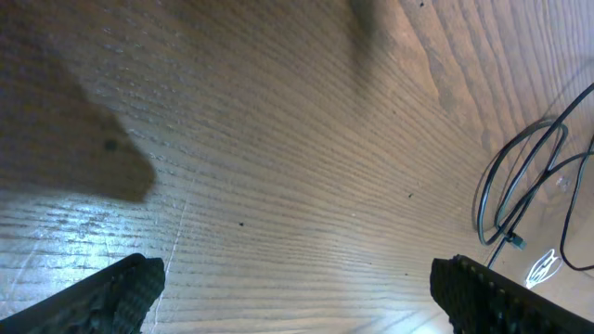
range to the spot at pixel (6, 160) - 8.2 cm
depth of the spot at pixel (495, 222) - 35.8 cm
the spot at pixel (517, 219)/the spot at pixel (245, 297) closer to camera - The spot at pixel (245, 297)
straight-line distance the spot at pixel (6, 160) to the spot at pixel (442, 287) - 12.8 cm
